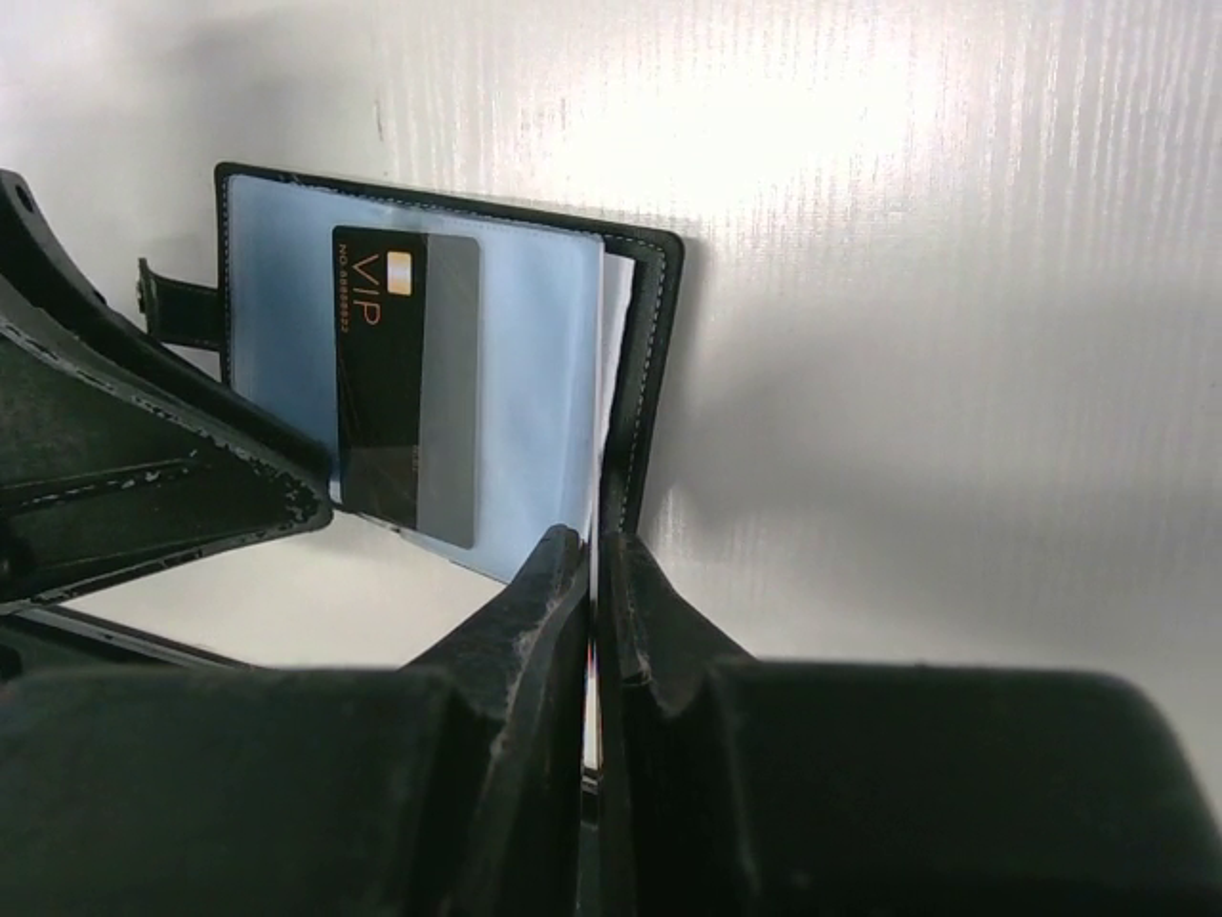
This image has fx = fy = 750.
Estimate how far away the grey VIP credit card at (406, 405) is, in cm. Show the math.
Physical size ≈ 8.4 cm
Opposite edges: (406, 232), (406, 526)
Size in the image = 526 − 232 = 294 px
Distance = focal length × physical size / size in the image = 750 × 8.4 / 294 = 21.4 cm
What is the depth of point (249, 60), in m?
0.224
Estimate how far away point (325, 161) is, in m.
0.221
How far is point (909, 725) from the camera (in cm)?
3.3
